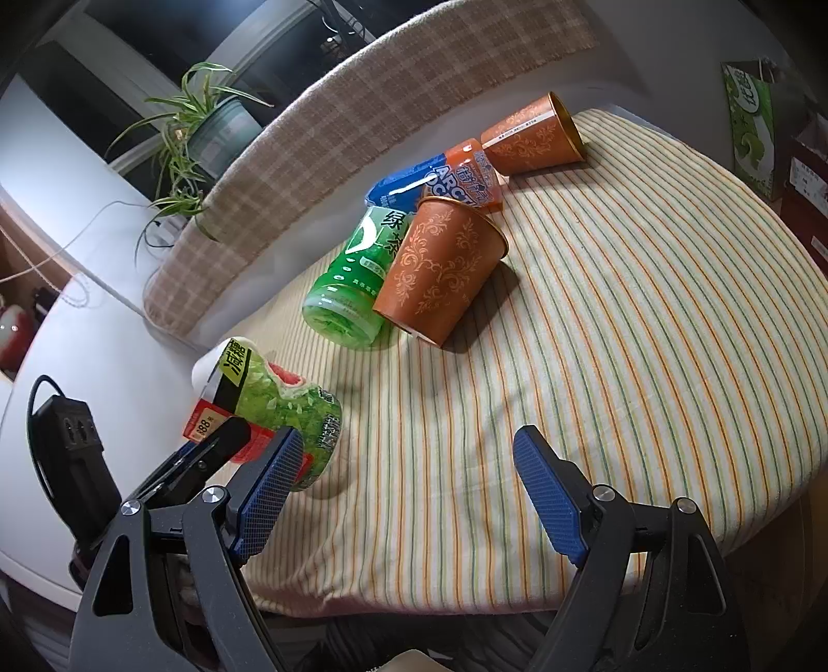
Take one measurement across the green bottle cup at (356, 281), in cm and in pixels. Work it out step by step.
True span ~ 12.7 cm
Opposite edges: (330, 340), (390, 208)
Span in pixels = sqrt((390 - 330)**2 + (340 - 208)**2) = 145 px
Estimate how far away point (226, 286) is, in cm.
50.7
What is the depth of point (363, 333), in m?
0.240
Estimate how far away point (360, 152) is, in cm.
35.4
